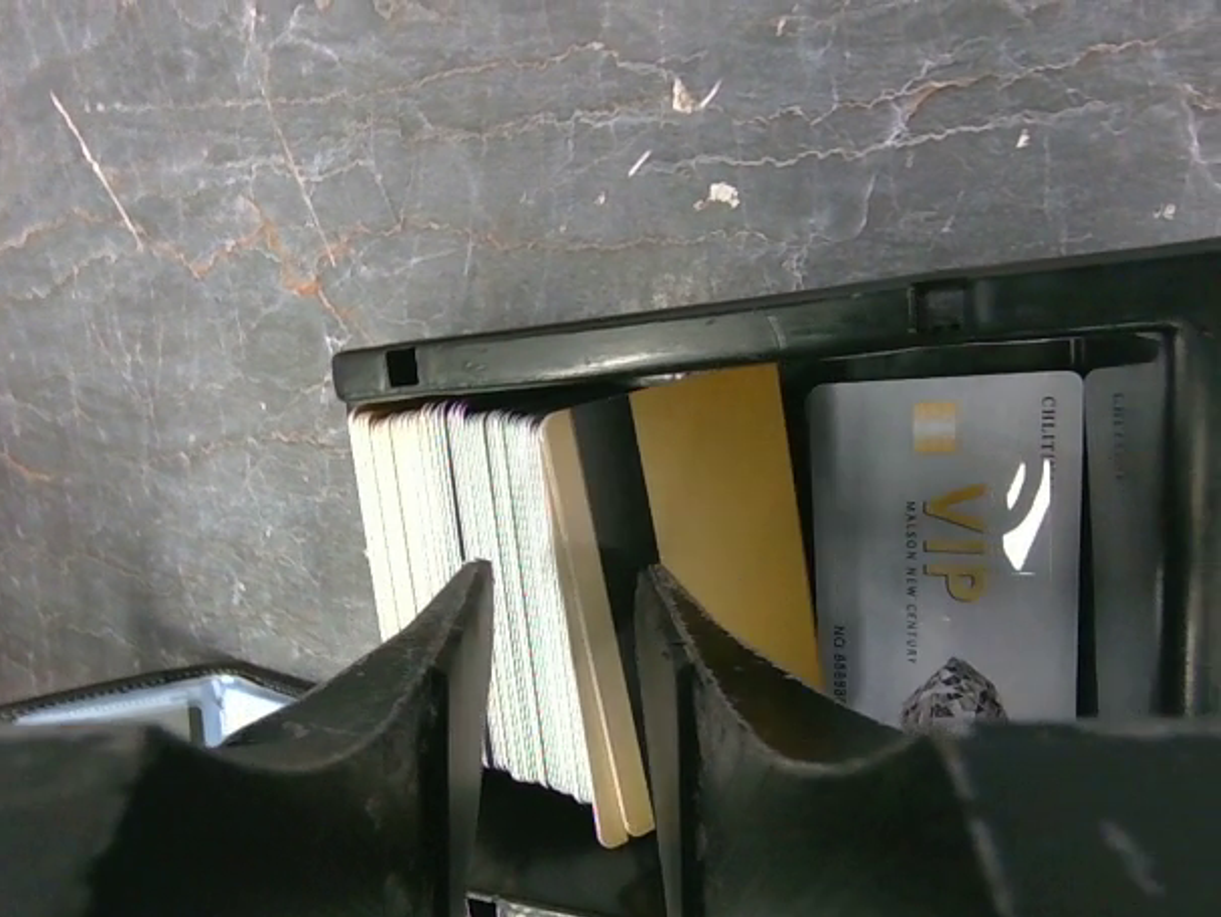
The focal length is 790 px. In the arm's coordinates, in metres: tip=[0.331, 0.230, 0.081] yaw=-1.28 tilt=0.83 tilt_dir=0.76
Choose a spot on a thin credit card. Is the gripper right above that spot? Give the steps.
Thin credit card: at (945, 478)
Where the gripper would land: (562, 579)
Error right in the picture: about 0.065 m
Error up in the picture: about 0.014 m
Picture right, in the arm's axes = (cos(yaw), sin(yaw)) = (cos(-1.28), sin(-1.28)) = (0.287, -0.958)
Picture up, in the arm's axes = (-sin(yaw), cos(yaw)) = (0.958, 0.287)
Move = error right * picture right + error up * picture up = 0.065 * (0.287, -0.958) + 0.014 * (0.958, 0.287) = (0.032, -0.058) m
Goal = tip + move = (0.331, 0.230) + (0.032, -0.058) = (0.363, 0.172) m
Distance to move = sqrt(0.032^2 + (-0.058)^2) = 0.066 m
Lined up (within 0.02 m)? 0.066 >= 0.02, so no
